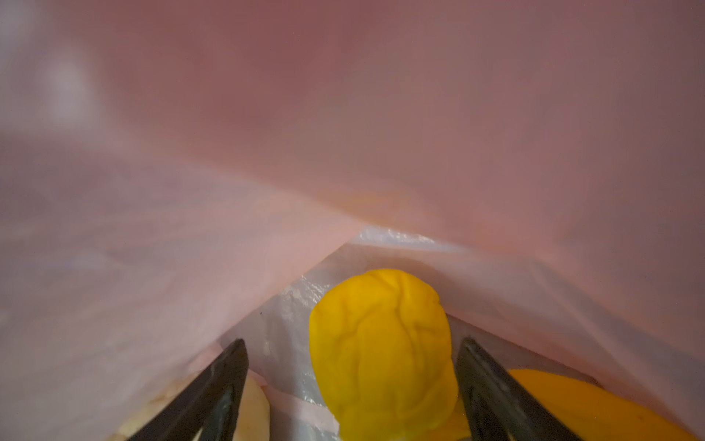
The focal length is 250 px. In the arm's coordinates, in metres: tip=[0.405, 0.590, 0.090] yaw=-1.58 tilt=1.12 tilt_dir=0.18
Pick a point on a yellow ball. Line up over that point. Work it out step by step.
Yellow ball: at (381, 343)
Spot straight below the gripper: (345, 355)
Gap right in the image ≈ 0.015 m
Gap up in the image ≈ 0.002 m
Image right, in the arm's axes = (cos(yaw), sin(yaw)) = (cos(-1.58), sin(-1.58)) = (-0.009, -1.000)
Image up, in the arm's axes = (-sin(yaw), cos(yaw)) = (1.000, -0.009)
Move = gap right × image right + gap up × image up = 0.015 × (-0.009, -1.000) + 0.002 × (1.000, -0.009) = (0.002, -0.015) m
Target = tip + move = (0.405, 0.590) + (0.002, -0.015) = (0.407, 0.575) m
Length of the move = √(0.002² + (-0.015)²) = 0.015 m
Lined up to begin with (within 0.02 m)? 0.015 < 0.02, so yes
